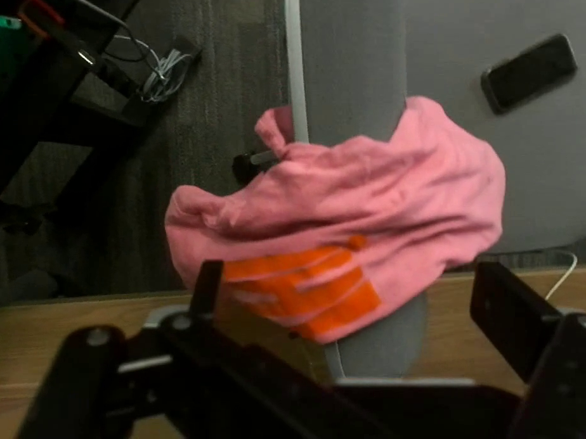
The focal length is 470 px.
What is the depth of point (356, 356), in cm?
29.3
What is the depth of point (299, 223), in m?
0.273
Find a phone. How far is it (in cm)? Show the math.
Pixel: (529, 73)
Edges: (484, 96), (572, 52)
Span in the image = √((572 − 484)² + (96 − 52)²) = 98 px
Real span ≈ 16.0 cm
Distance from the camera = focal length × real span ÷ span in the image = 470 × 16.0 ÷ 98 = 76.7 cm
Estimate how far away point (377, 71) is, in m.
0.278
